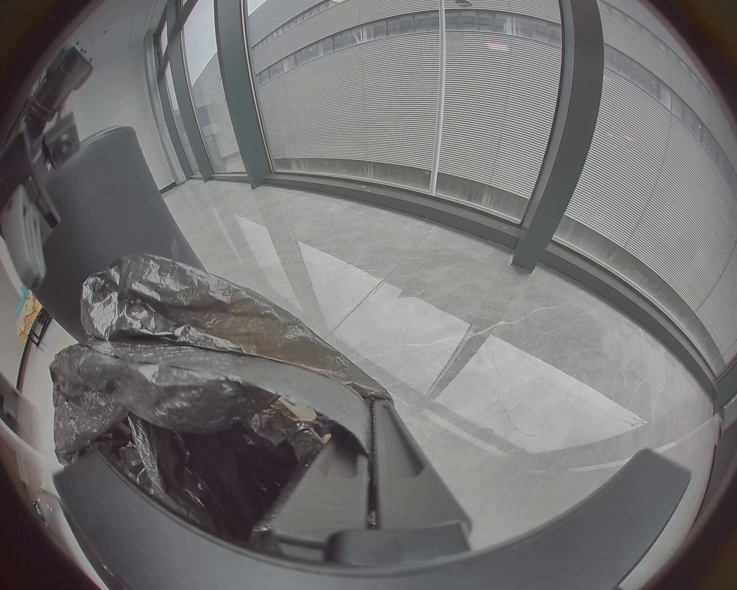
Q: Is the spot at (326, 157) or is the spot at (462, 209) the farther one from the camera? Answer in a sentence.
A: In terms of distance to the camera, between the spot at (326, 157) and the spot at (462, 209) the larger belongs to the spot at (326, 157).
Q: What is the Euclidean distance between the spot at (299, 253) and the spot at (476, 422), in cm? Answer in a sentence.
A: The straight-line distance between the spot at (299, 253) and the spot at (476, 422) is 57.5 centimetres.
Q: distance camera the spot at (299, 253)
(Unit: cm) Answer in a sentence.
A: The distance from the camera to the spot at (299, 253) is 55.8 centimetres.
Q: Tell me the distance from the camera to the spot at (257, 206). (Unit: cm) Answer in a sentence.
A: The distance from the camera to the spot at (257, 206) is 85.9 centimetres.
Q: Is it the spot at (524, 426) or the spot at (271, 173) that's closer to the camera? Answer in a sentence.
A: Looking at the spot at (524, 426) and the spot at (271, 173), what sits nearer the lens is the spot at (524, 426).
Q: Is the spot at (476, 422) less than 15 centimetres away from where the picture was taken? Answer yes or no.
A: No
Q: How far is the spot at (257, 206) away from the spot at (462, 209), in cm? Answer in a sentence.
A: The segment joining the spot at (257, 206) and the spot at (462, 209) has a length of 92.1 centimetres.
